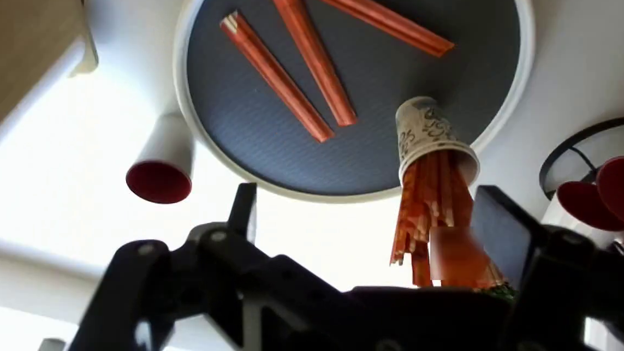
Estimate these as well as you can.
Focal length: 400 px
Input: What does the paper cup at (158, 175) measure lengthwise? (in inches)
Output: Maybe 4.5 in.
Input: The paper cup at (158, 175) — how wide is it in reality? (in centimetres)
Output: Close to 7.1 cm.
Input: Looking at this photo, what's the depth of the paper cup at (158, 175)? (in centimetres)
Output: Somewhere near 55.3 cm.
